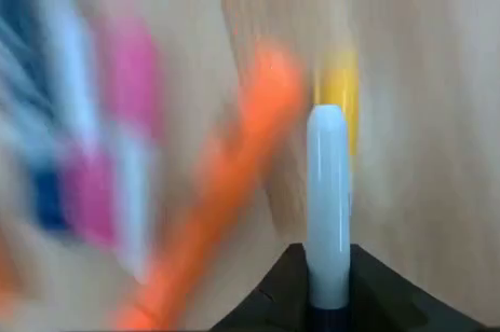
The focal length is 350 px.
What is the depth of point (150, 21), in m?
0.130
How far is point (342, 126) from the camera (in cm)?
9.3
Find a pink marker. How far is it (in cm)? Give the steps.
Pixel: (132, 52)
Opposite edges: (115, 149), (158, 146)
Size in the image = √((158 − 115)² + (149 − 146)²) = 43 px
True size ≈ 1.5 cm
Distance = focal length × true size / size in the image = 350 × 1.5 / 43 = 12.2 cm
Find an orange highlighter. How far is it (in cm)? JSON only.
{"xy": [271, 93], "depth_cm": 12.2}
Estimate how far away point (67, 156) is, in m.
0.118
